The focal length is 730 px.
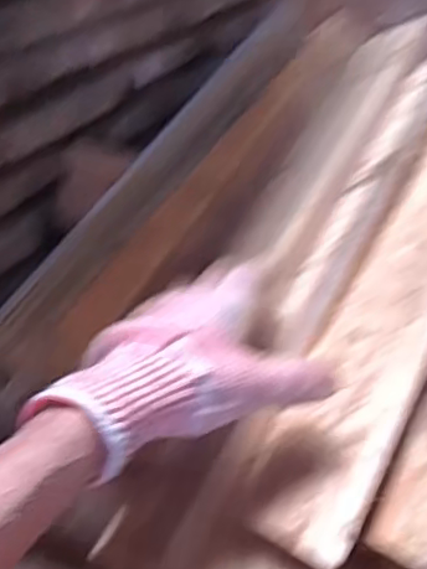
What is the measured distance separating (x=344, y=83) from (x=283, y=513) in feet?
1.43

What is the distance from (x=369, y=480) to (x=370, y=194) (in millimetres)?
236

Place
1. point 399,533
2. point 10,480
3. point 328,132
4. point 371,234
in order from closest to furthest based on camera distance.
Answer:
point 10,480
point 399,533
point 371,234
point 328,132

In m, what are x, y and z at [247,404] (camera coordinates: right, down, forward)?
(0.017, 0.062, 0.369)

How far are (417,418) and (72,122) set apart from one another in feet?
1.14

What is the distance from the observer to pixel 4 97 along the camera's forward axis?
55.8 cm

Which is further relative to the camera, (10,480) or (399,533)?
(399,533)

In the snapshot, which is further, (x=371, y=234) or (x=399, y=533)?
(x=371, y=234)

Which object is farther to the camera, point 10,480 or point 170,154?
point 170,154

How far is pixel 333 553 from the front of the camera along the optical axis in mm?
380

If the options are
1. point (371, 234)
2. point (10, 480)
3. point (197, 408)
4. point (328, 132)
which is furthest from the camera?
point (328, 132)

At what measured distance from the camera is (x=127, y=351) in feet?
1.20

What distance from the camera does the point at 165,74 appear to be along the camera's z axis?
0.73 meters

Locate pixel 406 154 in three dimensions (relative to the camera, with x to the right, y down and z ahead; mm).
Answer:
(152, -101, 594)

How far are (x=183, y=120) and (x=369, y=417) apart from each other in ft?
1.10

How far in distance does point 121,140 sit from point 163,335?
1.168 feet

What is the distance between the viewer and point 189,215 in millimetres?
565

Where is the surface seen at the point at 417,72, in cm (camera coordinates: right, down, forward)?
(17.9, -18.3, 66.8)

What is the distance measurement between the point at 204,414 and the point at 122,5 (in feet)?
1.35

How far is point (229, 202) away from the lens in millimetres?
608

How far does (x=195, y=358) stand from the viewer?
35.6 centimetres

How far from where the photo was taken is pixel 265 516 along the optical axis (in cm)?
38.2

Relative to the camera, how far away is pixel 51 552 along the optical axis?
0.56m
